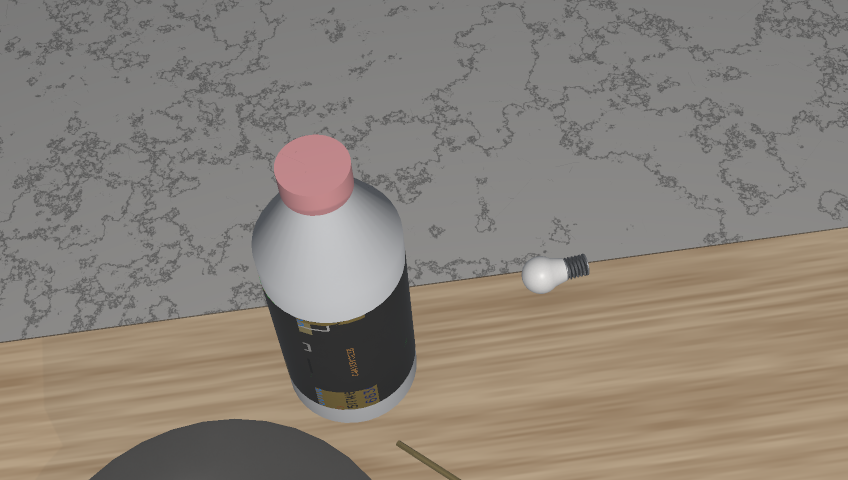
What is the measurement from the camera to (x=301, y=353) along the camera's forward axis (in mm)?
522

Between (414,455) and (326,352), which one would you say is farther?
(414,455)

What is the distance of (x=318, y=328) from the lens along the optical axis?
49.5 centimetres

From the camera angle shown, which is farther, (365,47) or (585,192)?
(365,47)

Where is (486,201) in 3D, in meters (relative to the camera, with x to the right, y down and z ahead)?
(0.078, -0.048, 1.465)

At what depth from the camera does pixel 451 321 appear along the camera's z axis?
602 millimetres

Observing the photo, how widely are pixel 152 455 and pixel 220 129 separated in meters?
1.037

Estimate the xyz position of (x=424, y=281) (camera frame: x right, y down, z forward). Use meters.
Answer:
(0.001, 0.050, 1.404)

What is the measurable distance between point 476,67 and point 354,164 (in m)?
0.227

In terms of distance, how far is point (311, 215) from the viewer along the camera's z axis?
455 millimetres

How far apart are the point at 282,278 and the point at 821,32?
1306mm

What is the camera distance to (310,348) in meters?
0.513

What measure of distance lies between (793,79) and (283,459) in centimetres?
119.0

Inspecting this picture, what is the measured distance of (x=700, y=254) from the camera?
61.8cm

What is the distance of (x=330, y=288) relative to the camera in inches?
18.65

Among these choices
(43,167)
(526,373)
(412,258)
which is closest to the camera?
(526,373)

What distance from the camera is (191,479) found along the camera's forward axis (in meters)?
0.550
